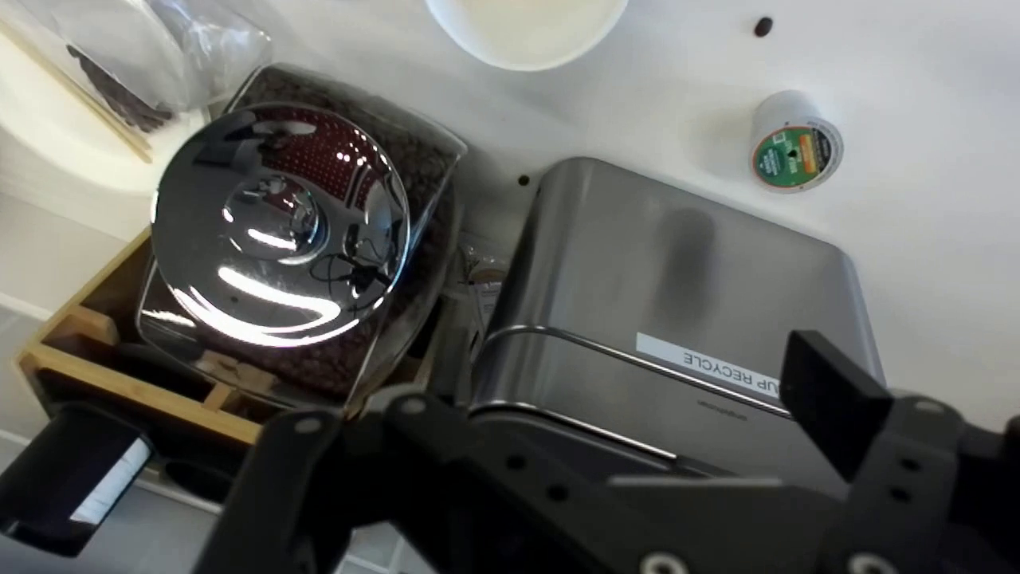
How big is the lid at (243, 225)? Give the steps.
Physical span ≈ 12.4 cm
Endpoints: (152, 225), (408, 225)
Span in pixels = 408 − 152 = 256 px
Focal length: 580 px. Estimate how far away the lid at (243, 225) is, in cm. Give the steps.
Distance from the camera = focal length × physical span ÷ span in pixels = 580 × 12.4 ÷ 256 = 28.1 cm
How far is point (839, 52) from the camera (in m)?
0.328
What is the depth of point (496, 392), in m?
0.269
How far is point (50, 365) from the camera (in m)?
0.387
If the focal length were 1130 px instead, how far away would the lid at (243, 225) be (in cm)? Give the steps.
Distance from the camera = focal length × physical span ÷ span in pixels = 1130 × 12.4 ÷ 256 = 54.7 cm
